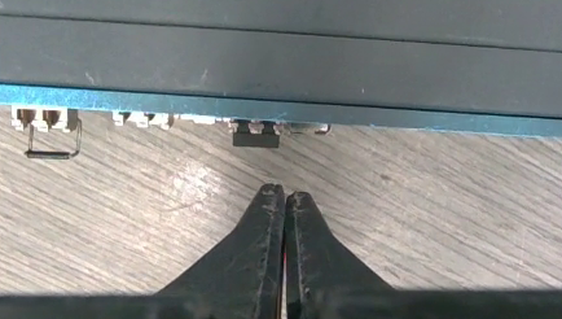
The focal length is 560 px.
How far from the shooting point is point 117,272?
0.607 ft

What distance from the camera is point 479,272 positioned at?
0.606ft

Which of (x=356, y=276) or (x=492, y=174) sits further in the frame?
(x=492, y=174)

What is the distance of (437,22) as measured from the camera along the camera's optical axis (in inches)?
4.93

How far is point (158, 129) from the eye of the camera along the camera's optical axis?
0.573ft

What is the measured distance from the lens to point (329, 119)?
0.13 metres

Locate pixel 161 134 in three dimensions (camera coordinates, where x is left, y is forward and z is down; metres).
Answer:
(0.037, 0.175, -0.008)

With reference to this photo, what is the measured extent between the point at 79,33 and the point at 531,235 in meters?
0.15

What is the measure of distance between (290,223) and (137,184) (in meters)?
0.08

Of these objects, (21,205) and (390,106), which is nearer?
(390,106)

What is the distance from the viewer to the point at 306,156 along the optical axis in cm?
17.6

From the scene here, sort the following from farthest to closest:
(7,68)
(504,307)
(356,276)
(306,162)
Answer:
(306,162) > (7,68) > (356,276) > (504,307)

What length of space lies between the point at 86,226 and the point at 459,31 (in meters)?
0.13

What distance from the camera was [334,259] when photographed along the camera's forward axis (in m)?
0.09

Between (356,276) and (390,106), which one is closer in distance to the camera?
(356,276)

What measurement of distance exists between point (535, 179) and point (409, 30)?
3.24 inches

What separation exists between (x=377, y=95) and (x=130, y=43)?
0.189 feet

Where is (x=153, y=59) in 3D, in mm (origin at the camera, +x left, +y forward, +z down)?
(29, 127, -23)

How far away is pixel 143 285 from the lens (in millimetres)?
187

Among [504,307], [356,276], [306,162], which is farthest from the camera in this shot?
[306,162]

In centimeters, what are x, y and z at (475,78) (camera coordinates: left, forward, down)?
(-4.5, 12.8, -1.9)

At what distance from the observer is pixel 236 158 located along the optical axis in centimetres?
17.7

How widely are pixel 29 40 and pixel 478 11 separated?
4.02 inches
